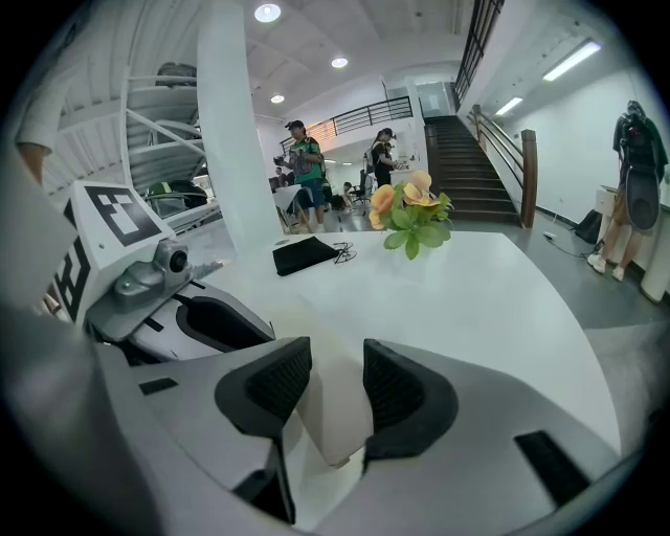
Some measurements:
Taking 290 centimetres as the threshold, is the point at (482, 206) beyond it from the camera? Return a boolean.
false
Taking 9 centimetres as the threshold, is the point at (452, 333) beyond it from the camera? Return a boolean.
true
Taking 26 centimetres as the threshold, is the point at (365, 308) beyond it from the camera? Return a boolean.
false
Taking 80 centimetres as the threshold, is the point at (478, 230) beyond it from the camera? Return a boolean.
true
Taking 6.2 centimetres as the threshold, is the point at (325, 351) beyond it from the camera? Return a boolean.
true
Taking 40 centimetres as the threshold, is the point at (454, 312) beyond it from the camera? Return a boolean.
false
